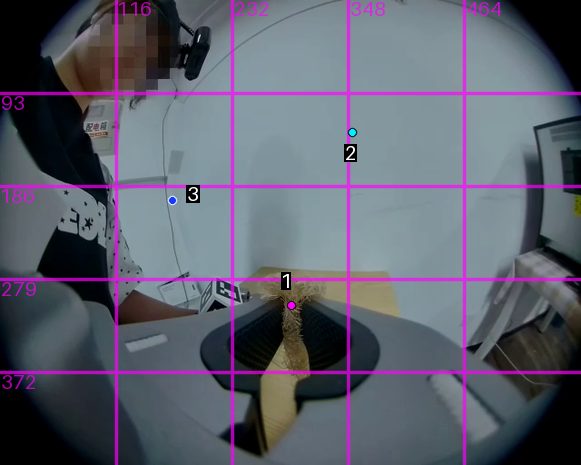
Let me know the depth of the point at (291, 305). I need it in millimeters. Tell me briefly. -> Close to 101 mm.
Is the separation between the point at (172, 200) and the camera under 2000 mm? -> yep
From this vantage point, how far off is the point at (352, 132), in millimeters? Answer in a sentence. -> The point at (352, 132) sits about 391 mm away.
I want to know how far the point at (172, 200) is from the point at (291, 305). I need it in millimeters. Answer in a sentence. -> My estimate is 1393 mm.
